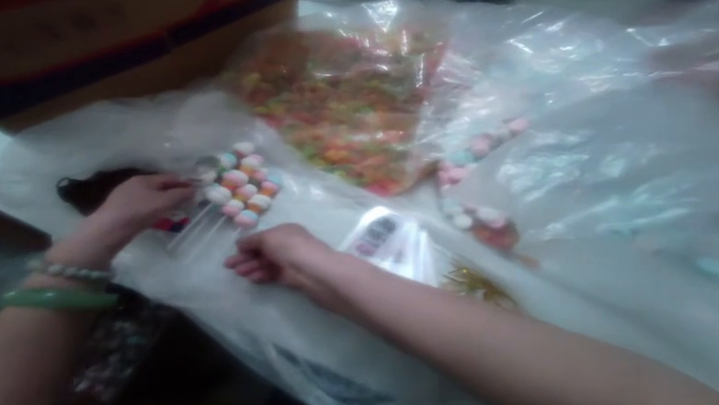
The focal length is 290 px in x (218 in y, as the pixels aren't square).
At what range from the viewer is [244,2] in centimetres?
44.3

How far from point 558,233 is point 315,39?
549 millimetres

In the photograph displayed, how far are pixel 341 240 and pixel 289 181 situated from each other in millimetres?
134

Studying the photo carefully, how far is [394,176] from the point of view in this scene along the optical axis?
0.44 meters

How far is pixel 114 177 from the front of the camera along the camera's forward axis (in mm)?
384

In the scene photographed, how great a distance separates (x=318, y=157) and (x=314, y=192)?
73mm

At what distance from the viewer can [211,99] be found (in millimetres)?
445

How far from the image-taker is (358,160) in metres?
0.44

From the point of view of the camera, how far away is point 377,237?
1.293ft

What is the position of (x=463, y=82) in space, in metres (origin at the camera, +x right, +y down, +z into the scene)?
(0.175, -0.269, 0.475)

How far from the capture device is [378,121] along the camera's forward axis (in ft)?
1.70

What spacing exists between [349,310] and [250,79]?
0.52 metres

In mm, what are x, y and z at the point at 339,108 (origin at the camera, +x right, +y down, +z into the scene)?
(-36, -236, 520)

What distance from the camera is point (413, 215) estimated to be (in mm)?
417

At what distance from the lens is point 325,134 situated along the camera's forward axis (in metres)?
0.48

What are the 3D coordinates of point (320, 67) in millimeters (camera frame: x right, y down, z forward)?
(-73, -341, 504)
